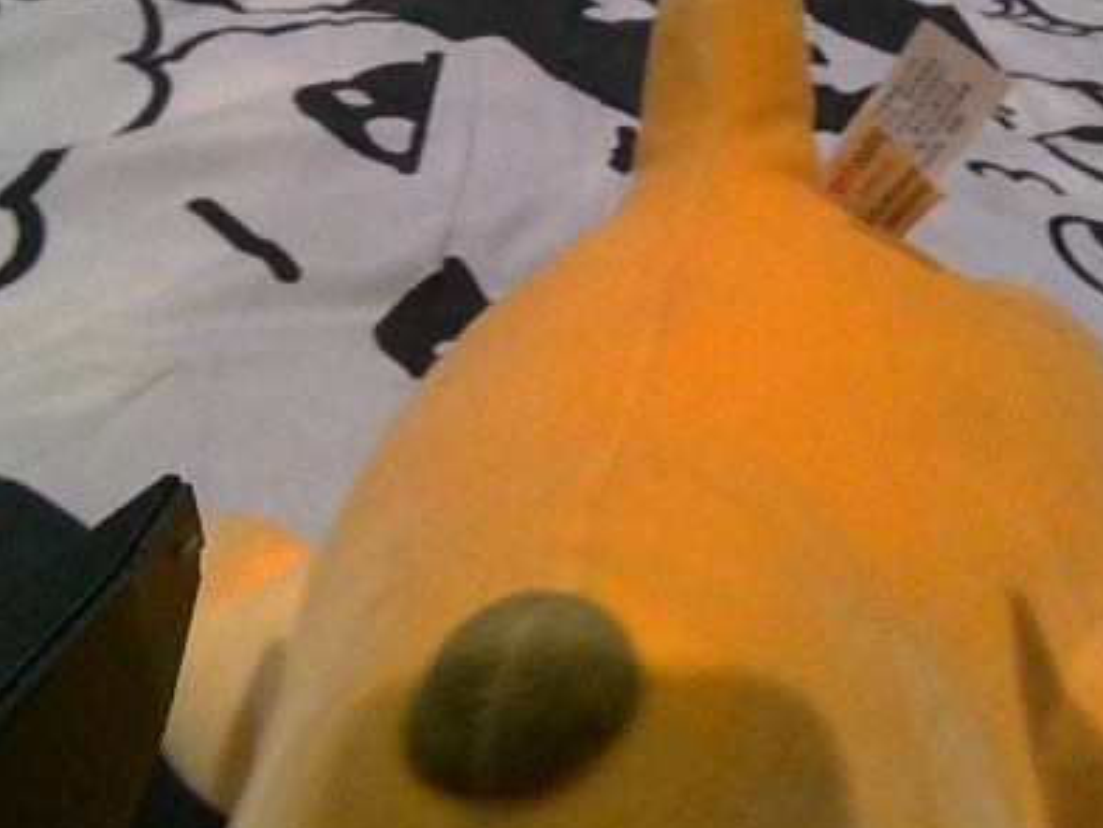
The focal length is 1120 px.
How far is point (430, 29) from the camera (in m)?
0.549
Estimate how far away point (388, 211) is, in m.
0.390
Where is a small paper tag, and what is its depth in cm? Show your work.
Location: (913, 138)
Edge pixels: (868, 100), (955, 161)
Size in the image = sqrt((955 - 868)^2 + (161 - 100)^2) = 106 px
Physical size ≈ 2.0 cm
Depth = focal length * physical size / size in the image = 1120 * 2.0 / 106 = 21.1 cm
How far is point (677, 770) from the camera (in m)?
0.087
